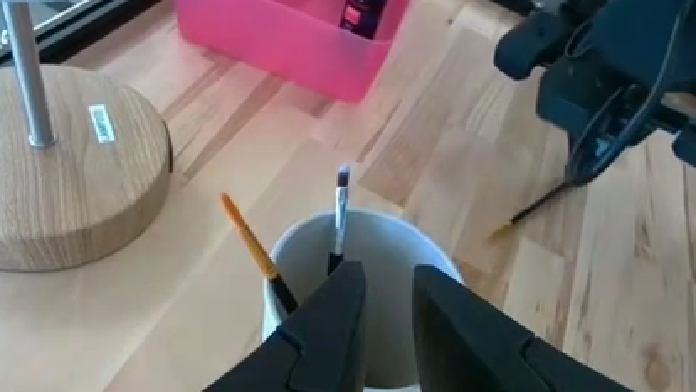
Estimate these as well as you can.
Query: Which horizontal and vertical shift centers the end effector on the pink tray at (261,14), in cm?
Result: Left by 7.3 cm; up by 4.9 cm.
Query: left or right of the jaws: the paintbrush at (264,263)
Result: Left.
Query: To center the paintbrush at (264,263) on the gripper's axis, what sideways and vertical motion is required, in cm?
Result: Left by 3.7 cm; down by 3.0 cm.
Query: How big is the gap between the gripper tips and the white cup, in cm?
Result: About 13.6 cm.
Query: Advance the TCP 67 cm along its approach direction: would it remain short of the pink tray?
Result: No.
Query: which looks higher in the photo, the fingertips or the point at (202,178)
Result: The point at (202,178).
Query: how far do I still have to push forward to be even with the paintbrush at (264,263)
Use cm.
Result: About 7.6 cm.
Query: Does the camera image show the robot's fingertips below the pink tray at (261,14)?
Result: Yes.
